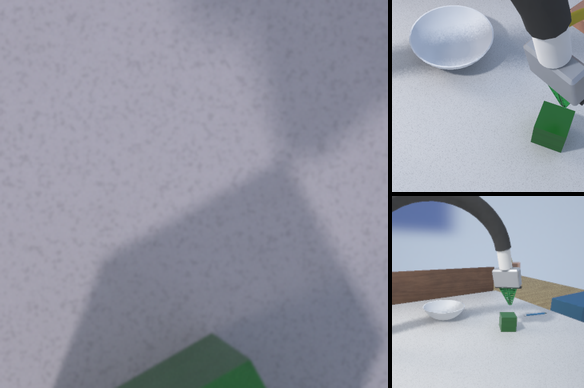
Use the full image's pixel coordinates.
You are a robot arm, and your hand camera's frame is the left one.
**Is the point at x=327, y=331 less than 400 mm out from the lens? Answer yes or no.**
Yes

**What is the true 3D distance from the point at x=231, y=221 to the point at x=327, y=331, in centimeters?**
4.0 cm

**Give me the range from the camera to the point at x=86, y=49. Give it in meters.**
0.208 m

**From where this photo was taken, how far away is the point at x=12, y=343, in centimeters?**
19.9 cm

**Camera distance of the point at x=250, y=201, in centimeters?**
21.0 cm

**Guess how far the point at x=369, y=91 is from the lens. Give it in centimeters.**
21.7 cm

